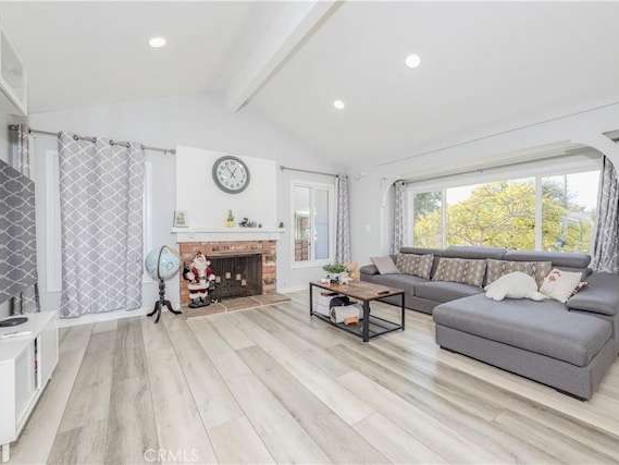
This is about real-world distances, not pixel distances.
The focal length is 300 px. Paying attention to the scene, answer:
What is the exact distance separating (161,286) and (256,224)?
5.45 ft

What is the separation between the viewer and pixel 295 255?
18.2 feet

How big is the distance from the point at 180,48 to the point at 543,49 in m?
3.38

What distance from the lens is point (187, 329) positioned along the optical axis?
3.43 m

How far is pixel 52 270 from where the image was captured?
356cm

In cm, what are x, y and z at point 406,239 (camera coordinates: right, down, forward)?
(185, 13, 559)

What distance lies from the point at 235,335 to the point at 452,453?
2.28 meters

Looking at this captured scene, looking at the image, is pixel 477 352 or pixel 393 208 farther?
pixel 393 208

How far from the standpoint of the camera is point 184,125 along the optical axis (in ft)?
14.5

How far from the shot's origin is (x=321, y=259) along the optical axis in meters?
5.85

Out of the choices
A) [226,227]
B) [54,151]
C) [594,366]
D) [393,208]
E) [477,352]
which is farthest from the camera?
[393,208]

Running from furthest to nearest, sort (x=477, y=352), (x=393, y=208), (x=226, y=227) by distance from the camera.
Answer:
(x=393, y=208)
(x=226, y=227)
(x=477, y=352)

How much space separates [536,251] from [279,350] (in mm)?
3669

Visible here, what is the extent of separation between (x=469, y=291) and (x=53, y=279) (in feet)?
16.3

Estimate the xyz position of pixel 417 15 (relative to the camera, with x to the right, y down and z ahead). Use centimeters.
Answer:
(95, -190, 258)

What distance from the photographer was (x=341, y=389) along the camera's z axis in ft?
6.96

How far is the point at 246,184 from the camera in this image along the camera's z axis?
4876 millimetres

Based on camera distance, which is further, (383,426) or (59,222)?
(59,222)

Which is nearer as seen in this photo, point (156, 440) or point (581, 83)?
point (156, 440)

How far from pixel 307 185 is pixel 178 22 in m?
3.38

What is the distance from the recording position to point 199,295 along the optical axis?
422 cm

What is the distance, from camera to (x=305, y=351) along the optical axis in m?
2.78

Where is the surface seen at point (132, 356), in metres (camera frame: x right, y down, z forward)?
(-1.60, 1.12, 2.73)
